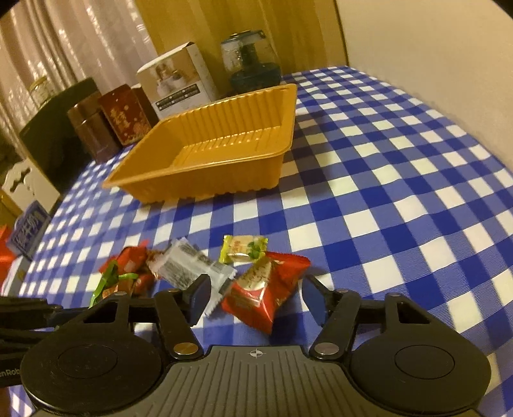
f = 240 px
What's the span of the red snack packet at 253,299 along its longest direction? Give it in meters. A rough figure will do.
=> 0.06
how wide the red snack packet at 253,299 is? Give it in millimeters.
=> 37
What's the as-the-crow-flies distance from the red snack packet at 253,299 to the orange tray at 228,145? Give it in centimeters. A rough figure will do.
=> 29
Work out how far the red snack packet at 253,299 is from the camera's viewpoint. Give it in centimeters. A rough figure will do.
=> 16
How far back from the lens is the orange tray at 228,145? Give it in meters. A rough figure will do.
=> 0.39
